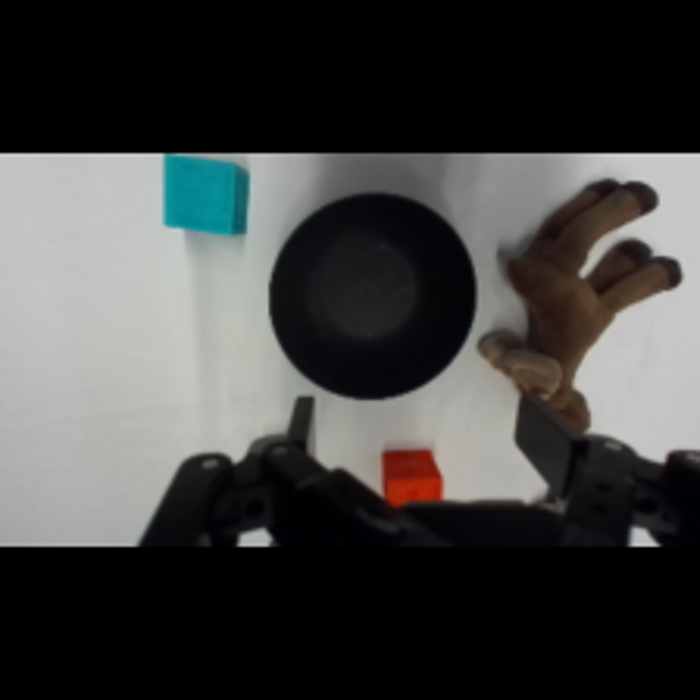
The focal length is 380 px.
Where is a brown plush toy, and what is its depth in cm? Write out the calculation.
Pixel: (570, 314)
Endpoints: (523, 387), (648, 189)
Span in the image = √((648 - 523)² + (387 - 189)²) = 234 px
Actual span ≈ 19.7 cm
Depth = focal length × actual span / span in the image = 380 × 19.7 / 234 = 32.0 cm
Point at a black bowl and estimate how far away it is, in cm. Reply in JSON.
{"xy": [373, 295], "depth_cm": 38.3}
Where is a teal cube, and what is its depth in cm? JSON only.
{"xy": [201, 195], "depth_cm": 31.7}
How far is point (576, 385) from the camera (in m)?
0.417
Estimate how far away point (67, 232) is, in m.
0.364
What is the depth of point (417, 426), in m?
0.427
